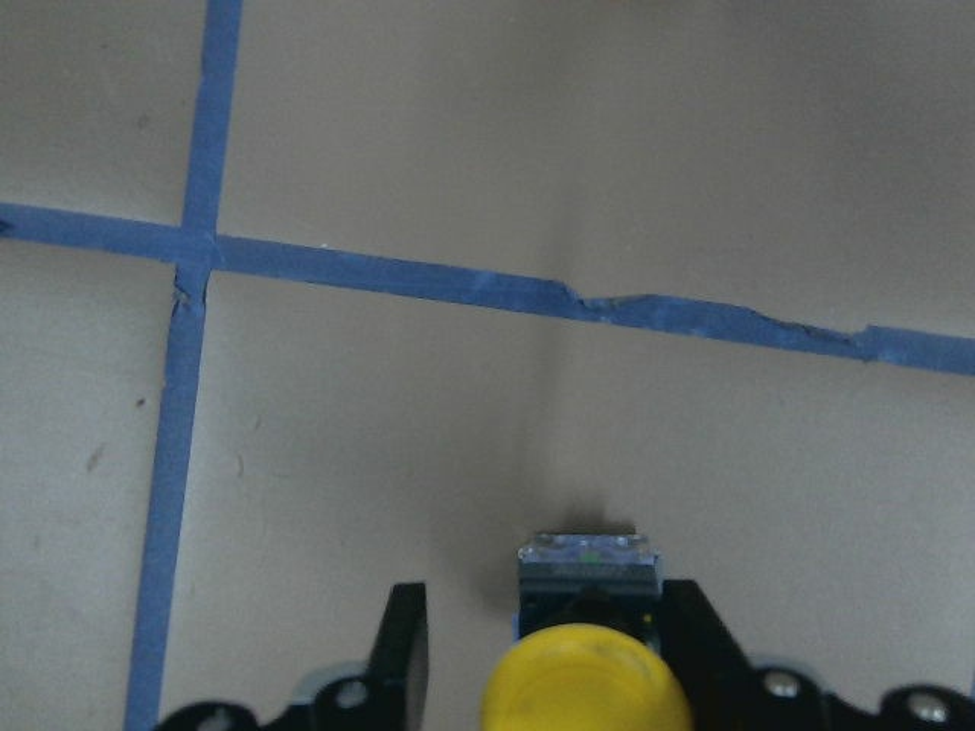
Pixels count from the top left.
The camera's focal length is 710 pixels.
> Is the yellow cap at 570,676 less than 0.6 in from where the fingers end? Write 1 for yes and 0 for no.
0
